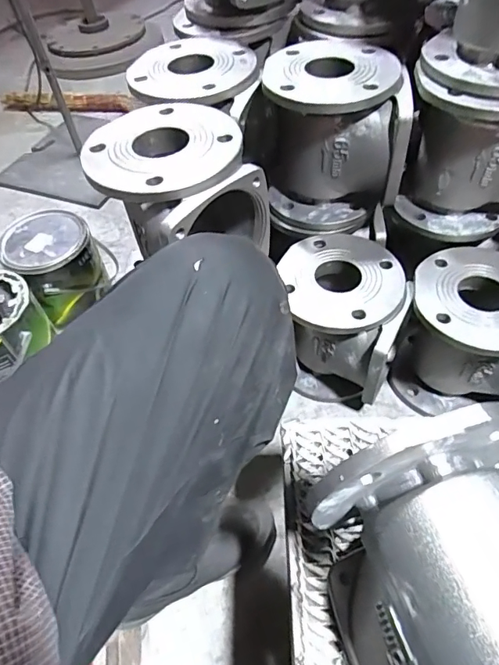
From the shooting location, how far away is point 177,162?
0.493 m

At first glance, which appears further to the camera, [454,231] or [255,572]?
[454,231]

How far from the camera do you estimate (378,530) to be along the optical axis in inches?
12.77

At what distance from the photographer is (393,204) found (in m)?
0.668

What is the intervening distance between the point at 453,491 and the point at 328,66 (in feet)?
1.760

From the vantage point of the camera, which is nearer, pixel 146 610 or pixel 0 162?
pixel 146 610

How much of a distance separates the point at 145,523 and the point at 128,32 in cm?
157.4

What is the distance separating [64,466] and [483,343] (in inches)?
19.30

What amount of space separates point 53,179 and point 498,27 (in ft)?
3.175

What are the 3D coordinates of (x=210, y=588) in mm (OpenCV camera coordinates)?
(-51, 329, 599)

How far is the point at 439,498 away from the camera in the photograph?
30.5cm

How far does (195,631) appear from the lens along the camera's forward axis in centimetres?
57.4

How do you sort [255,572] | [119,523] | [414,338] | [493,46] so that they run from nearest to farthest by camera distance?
1. [119,523]
2. [493,46]
3. [255,572]
4. [414,338]

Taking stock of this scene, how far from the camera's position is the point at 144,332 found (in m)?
0.318

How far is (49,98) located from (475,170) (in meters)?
1.194

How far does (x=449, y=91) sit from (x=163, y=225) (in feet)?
1.215

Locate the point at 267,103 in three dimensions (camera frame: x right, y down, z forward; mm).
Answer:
(26, -332, 678)

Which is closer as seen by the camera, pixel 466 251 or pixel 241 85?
pixel 241 85

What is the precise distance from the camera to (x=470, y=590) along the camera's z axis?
276mm

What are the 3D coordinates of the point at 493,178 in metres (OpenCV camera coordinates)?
(0.315, -0.198, 0.601)

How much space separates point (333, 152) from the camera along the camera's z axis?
62.0 centimetres

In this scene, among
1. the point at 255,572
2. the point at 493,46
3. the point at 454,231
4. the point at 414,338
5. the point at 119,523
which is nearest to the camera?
the point at 119,523

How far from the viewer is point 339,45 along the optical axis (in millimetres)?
622
